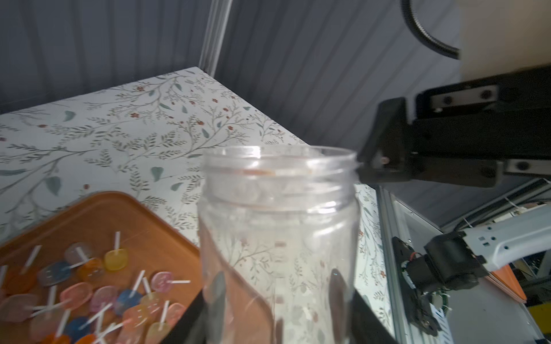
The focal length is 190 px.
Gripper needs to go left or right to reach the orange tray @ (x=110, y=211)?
left
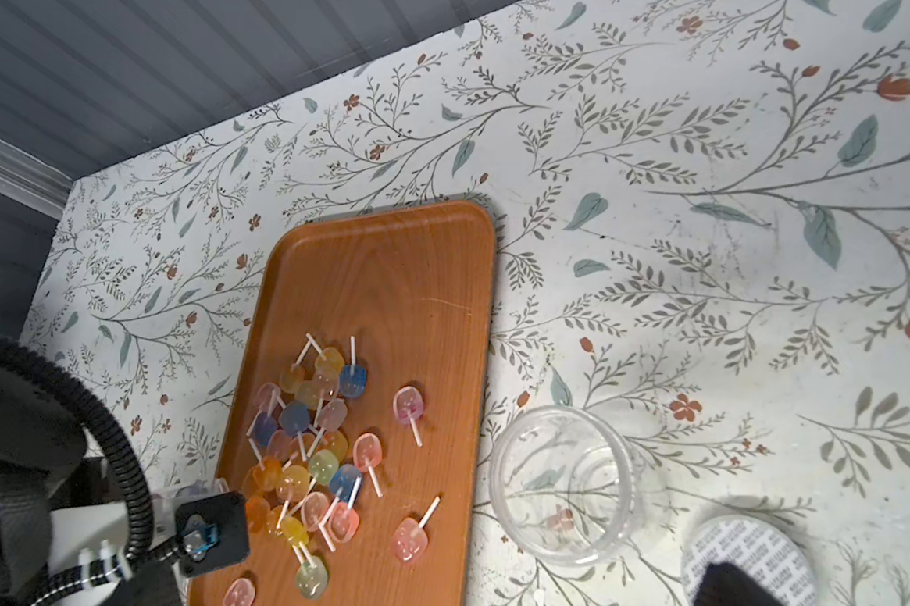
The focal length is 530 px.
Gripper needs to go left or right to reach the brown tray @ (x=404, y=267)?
left
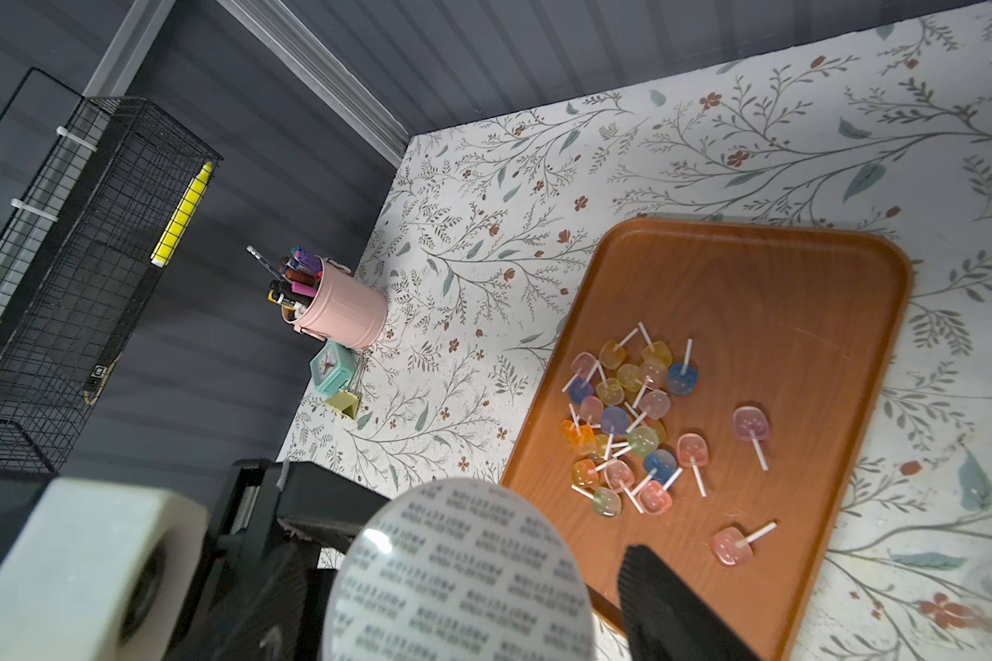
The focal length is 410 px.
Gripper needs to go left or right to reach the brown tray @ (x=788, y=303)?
right
